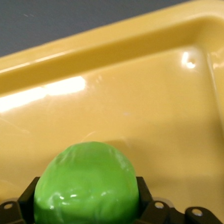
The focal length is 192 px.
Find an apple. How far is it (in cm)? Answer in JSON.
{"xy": [87, 188], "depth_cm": 11.1}
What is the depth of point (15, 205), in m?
0.114
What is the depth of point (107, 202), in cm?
11.0
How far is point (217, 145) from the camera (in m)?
0.167
